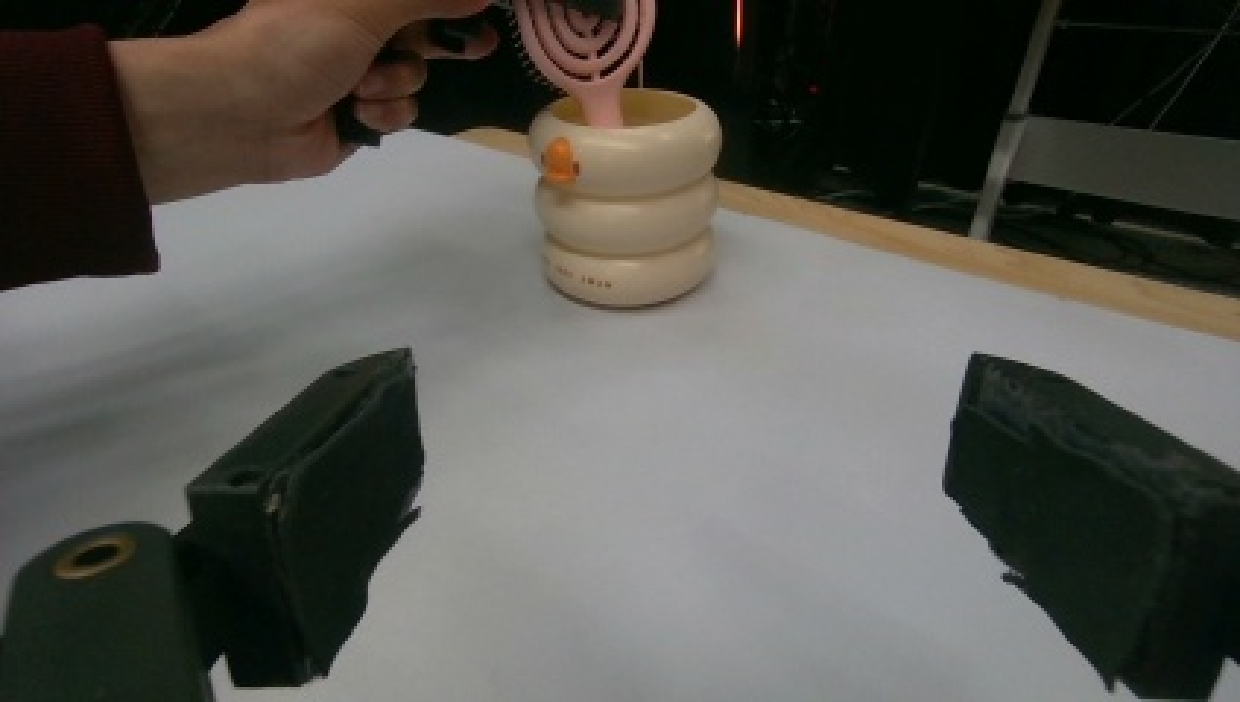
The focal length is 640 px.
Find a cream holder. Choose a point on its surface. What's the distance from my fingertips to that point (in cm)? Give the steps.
Where the fingertips would meet: pixel (669, 387), depth ~ 11.2 cm
Cream holder: pixel (627, 197), depth ~ 31.5 cm
Forward = object depth - fingertip depth = 31.5 - 11.2 = 20.3 cm
Right of the fingertips ~ -0.5 cm
Down from the fingertips ~ -8.2 cm
Distance = sqrt(forward**2 + right**2 + down**2) = sqrt(20.3**2 + (-0.5)**2 + (-8.2)**2) = 21.9 cm
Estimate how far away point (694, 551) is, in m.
0.222
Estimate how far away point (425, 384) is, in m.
0.305
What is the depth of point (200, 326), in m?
0.356
